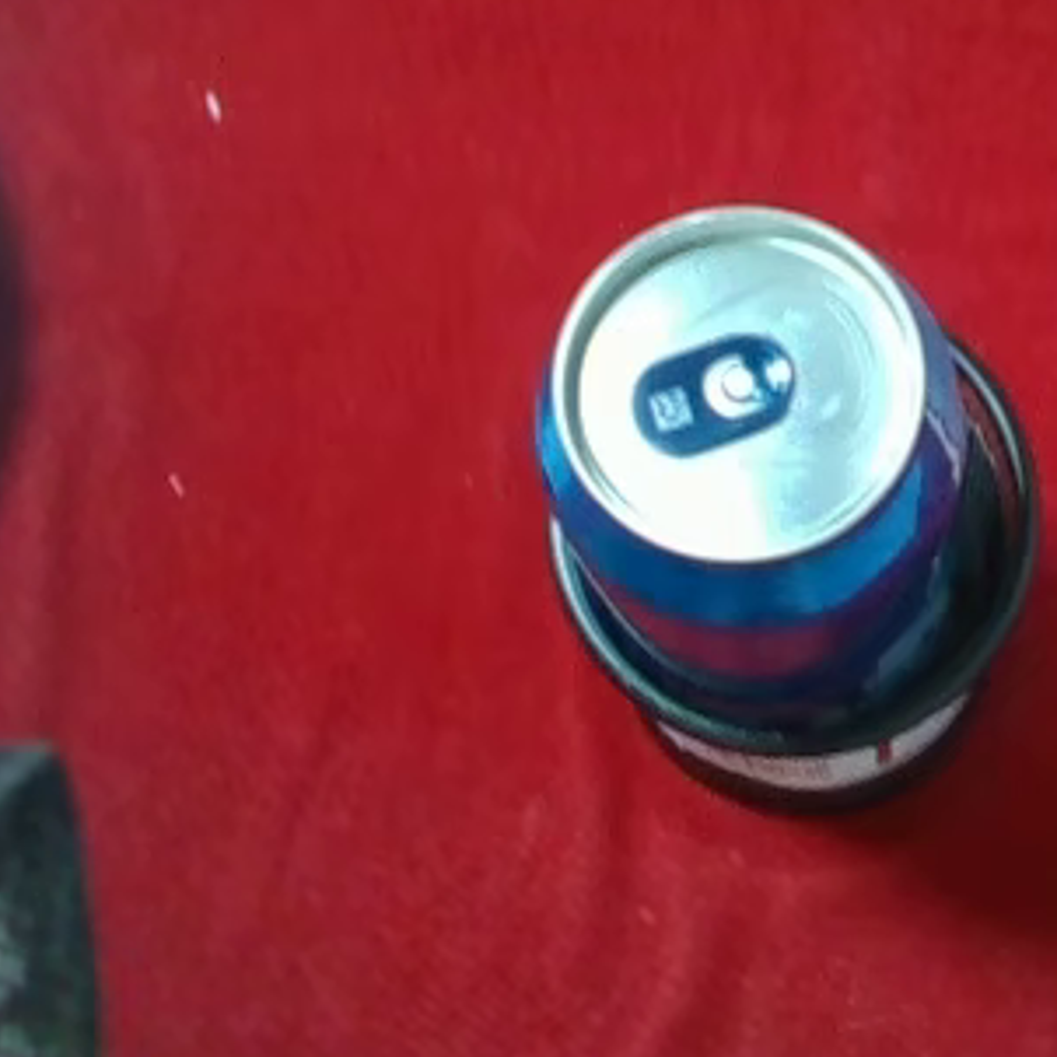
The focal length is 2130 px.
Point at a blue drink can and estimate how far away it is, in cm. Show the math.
Location: (747, 421)
Endpoints: (540, 426), (959, 487)
Span in pixels = √((959 − 540)² + (487 − 426)²) = 423 px
Physical span ≈ 6.3 cm
Depth = focal length × physical span ÷ span in pixels = 2130 × 6.3 ÷ 423 = 31.7 cm
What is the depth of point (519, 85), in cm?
51.1
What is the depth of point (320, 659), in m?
0.466
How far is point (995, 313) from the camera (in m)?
0.493
